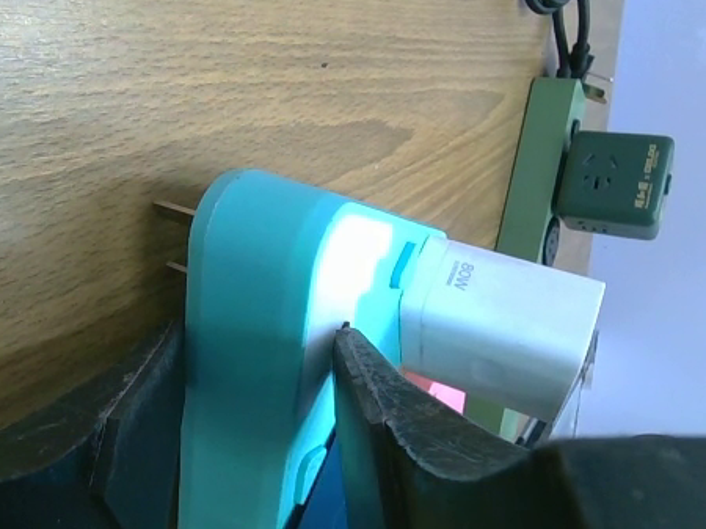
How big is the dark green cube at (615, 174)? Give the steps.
True size ≈ 6.3 cm
Edge pixels: (608, 234), (620, 133)
Size in the image = √((620 − 608)² + (234 − 133)²) = 102 px
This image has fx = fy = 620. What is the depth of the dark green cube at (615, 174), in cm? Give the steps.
Depth = focal length × true size / size in the image = 620 × 6.3 / 102 = 38.3 cm
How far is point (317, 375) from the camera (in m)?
0.139
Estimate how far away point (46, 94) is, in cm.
12.3
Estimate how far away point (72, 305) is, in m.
0.137
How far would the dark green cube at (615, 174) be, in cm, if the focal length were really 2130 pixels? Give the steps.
Depth = focal length × true size / size in the image = 2130 × 6.3 / 102 = 131.6 cm
